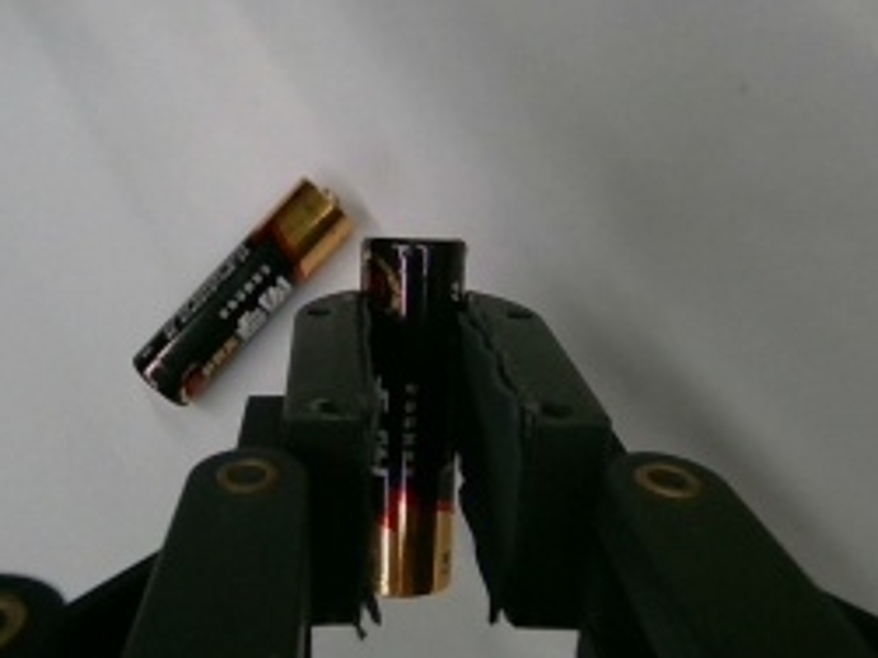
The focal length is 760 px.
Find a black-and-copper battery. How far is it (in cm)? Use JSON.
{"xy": [218, 320], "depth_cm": 14.2}
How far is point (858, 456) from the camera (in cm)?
12.7
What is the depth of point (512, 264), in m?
0.15
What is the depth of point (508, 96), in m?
0.15
